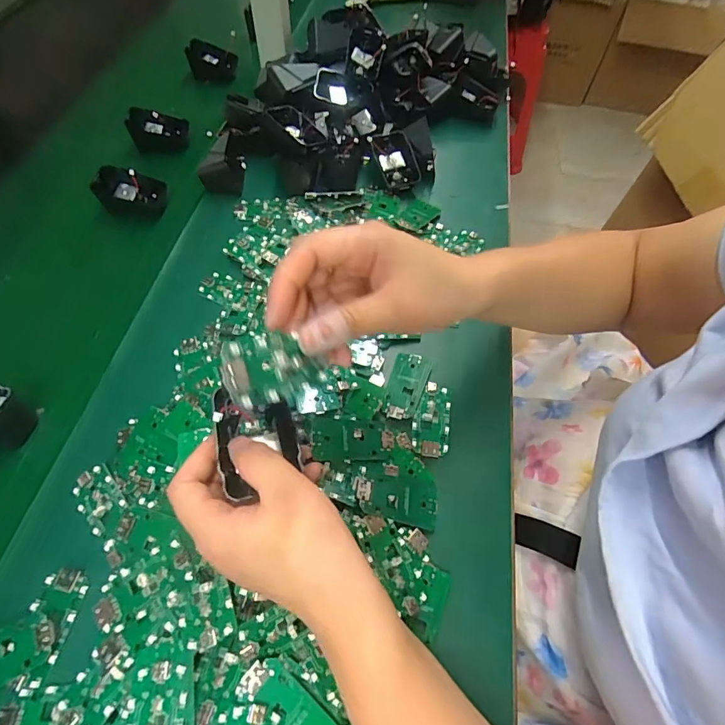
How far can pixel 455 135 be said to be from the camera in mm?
550

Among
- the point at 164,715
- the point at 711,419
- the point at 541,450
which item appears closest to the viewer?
the point at 711,419

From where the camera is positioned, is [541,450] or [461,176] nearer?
[541,450]

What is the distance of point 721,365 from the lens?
210 millimetres

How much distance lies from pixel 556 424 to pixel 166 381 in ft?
1.13

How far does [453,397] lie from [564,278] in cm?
12.8

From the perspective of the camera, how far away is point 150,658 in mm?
265

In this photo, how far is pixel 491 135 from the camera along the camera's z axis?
0.57 metres

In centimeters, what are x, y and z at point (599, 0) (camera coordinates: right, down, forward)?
(97.8, -149.8, 175.3)

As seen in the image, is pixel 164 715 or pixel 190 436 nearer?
pixel 164 715

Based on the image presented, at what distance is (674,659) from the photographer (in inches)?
7.05

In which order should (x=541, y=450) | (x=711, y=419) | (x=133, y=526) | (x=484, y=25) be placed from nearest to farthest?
(x=711, y=419) → (x=133, y=526) → (x=541, y=450) → (x=484, y=25)

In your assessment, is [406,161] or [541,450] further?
[406,161]

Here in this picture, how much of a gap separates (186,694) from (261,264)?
0.33 metres

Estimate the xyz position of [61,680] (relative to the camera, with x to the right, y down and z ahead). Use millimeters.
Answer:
(-181, 191, 272)

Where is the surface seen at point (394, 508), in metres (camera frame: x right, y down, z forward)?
(0.023, 0.103, 0.315)

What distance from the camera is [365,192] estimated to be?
1.605 feet

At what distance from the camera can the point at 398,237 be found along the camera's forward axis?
0.24 metres

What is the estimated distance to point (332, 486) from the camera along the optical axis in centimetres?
31.7

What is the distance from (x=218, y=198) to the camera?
1.599 feet

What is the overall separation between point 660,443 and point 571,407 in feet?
0.69

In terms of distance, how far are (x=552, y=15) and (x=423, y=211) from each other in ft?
5.39

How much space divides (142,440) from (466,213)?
1.302ft
